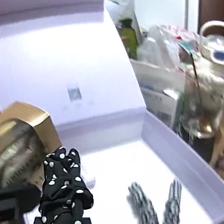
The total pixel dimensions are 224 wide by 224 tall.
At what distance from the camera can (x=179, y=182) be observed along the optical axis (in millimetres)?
324

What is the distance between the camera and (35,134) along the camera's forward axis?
13.4 cm

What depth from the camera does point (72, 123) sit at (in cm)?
34.3

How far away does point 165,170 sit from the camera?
344mm

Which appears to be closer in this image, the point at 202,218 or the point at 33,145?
the point at 33,145

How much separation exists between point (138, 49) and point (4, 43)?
26.3cm

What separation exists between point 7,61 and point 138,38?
0.393 m

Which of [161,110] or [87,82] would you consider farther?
[161,110]

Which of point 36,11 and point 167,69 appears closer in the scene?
point 36,11

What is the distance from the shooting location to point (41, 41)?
0.366m

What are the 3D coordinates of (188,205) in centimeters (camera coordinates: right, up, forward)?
(10.4, -11.5, 28.7)

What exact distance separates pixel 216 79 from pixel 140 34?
282 mm

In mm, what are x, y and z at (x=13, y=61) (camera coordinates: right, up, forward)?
(-146, 82, 342)

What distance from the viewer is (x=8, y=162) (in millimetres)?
123

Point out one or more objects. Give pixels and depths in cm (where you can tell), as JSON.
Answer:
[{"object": "polka-dot fabric band", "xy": [64, 206]}, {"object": "open lilac box", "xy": [193, 167], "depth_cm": 30.1}]

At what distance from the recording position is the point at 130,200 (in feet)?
0.957

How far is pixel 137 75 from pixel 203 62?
0.152m

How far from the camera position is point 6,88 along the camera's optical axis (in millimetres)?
326
